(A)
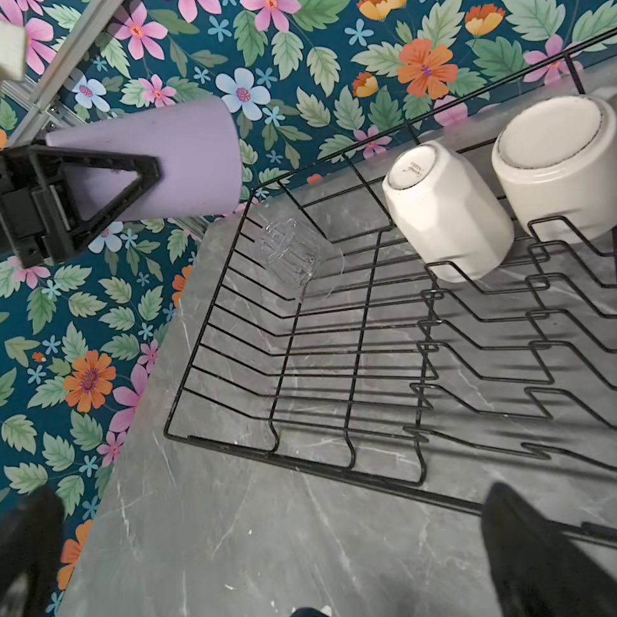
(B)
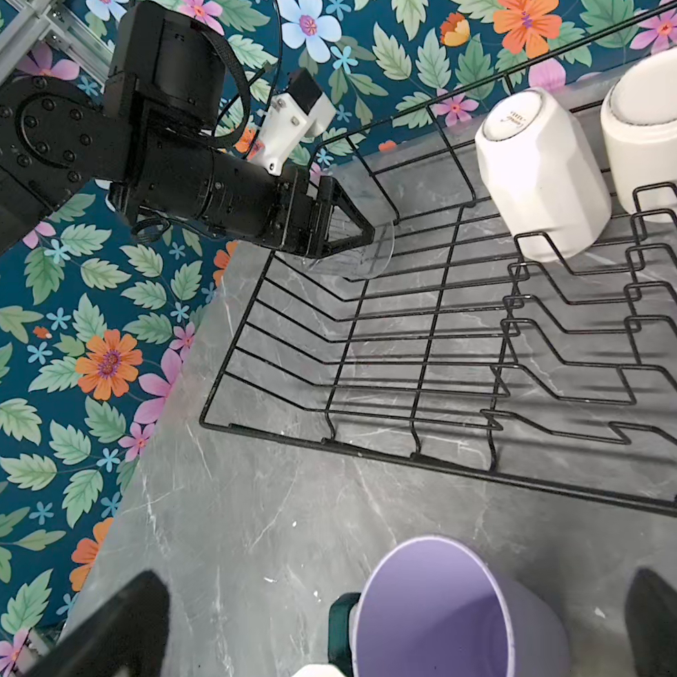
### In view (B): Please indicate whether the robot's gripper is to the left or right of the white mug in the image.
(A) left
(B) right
A

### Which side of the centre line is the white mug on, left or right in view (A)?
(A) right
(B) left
A

